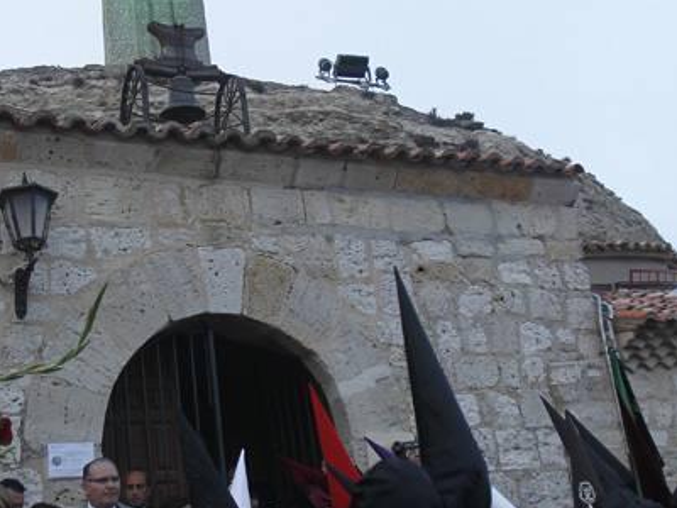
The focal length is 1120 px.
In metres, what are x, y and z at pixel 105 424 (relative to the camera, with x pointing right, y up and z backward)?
(-1.65, -1.20, -7.90)

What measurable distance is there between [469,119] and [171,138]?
63.1ft

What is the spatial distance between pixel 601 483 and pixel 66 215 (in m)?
4.53

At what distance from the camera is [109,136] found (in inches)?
308

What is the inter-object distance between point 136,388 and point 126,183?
1.49m

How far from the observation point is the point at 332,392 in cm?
812

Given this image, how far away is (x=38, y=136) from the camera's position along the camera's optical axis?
7.65 meters

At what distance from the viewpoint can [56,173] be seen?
25.3ft

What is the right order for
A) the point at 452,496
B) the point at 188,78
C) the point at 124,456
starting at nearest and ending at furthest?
the point at 452,496
the point at 124,456
the point at 188,78

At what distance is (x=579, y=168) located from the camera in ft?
30.6

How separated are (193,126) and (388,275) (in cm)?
187

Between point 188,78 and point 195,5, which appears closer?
point 188,78

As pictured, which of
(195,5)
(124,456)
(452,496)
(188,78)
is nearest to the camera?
(452,496)

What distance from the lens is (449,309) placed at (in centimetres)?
860

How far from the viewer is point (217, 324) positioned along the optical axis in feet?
26.8

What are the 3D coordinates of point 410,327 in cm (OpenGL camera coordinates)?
(21, -21, -333)

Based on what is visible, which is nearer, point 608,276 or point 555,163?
point 555,163

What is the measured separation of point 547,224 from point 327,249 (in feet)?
6.56

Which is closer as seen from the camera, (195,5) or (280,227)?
(280,227)

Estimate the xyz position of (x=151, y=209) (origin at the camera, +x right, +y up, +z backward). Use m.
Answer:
(-1.34, 0.32, -7.95)

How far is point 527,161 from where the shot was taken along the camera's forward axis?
9.14 metres

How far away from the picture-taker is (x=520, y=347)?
877 cm

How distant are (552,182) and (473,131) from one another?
52.7 feet
